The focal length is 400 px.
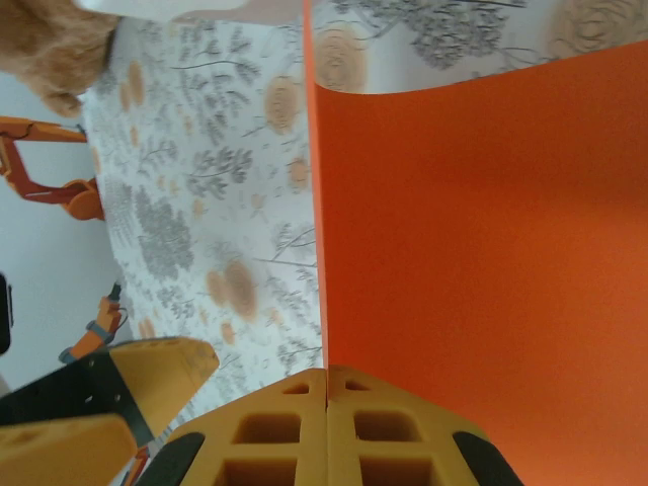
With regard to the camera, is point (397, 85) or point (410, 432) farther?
point (397, 85)

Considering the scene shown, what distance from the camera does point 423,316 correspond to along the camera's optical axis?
0.162 metres

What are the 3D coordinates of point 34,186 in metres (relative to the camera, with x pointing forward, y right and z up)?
(0.557, -0.409, 0.078)

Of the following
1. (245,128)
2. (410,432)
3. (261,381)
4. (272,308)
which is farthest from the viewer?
(261,381)

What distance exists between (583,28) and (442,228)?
0.237ft

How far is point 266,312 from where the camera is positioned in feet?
0.898

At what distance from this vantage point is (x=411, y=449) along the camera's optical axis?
6.0 cm

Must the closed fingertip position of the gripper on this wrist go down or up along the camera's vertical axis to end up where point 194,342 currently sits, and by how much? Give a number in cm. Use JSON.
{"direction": "down", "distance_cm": 2.4}

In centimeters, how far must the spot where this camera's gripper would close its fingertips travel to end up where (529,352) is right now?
8.2

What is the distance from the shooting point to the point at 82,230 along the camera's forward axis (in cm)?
59.8

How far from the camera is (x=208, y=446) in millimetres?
61

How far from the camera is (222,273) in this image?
12.35 inches

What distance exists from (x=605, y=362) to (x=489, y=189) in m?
0.064

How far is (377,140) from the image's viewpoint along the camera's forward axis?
0.159 metres

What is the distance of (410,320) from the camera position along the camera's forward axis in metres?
0.167

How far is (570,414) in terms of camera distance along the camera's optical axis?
0.132m

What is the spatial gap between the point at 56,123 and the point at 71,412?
0.506 metres

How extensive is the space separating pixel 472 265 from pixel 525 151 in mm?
43

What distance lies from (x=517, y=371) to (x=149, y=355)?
0.194 metres

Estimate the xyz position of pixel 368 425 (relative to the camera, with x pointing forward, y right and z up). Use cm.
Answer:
(7.3, 0.8, -3.4)

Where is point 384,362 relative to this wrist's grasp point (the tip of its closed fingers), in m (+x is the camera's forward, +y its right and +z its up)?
(0.086, 0.026, -0.020)

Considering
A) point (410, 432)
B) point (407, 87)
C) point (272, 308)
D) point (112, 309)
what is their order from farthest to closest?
point (112, 309) > point (272, 308) > point (407, 87) > point (410, 432)

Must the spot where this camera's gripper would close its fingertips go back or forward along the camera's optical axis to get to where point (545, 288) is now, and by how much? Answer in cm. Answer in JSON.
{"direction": "forward", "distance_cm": 3.5}

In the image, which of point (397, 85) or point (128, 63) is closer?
point (397, 85)

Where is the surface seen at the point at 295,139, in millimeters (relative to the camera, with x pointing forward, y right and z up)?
(211, -16, 54)

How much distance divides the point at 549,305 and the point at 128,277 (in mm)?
536
